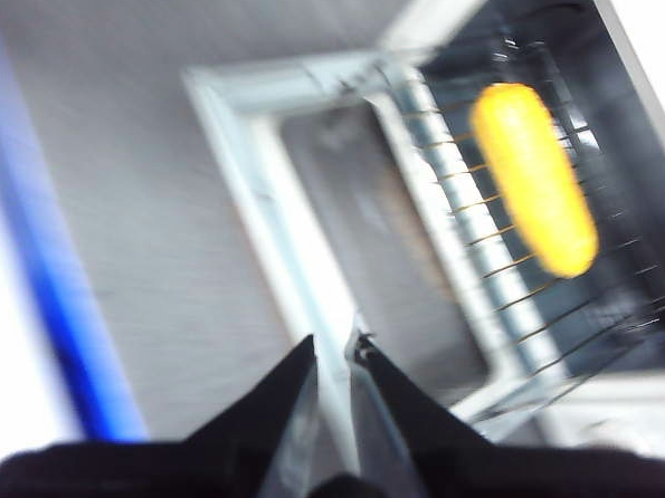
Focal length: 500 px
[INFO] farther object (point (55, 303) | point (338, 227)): Point (338, 227).
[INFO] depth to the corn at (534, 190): 12.9 in.
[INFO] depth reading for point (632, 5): 9.3 in.
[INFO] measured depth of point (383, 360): 4.4 in.
